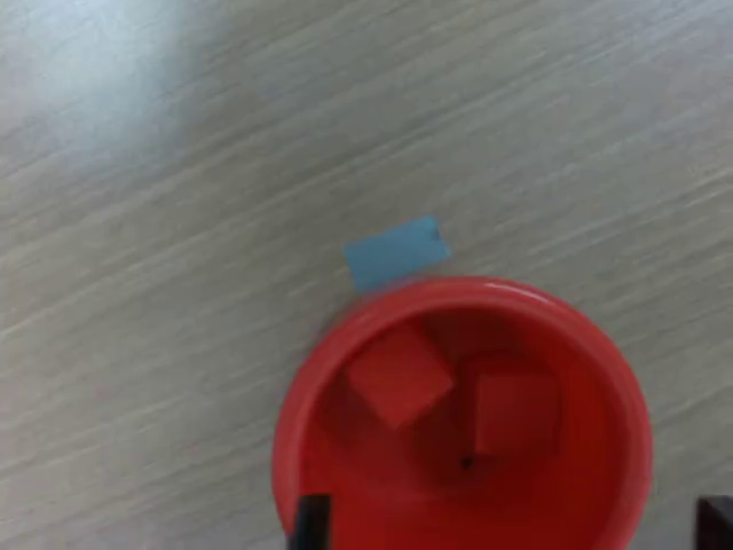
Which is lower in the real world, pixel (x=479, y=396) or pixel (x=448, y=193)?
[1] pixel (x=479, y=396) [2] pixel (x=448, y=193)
[2] pixel (x=448, y=193)
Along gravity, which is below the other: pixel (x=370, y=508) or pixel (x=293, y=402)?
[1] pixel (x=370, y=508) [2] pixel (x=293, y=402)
[1] pixel (x=370, y=508)
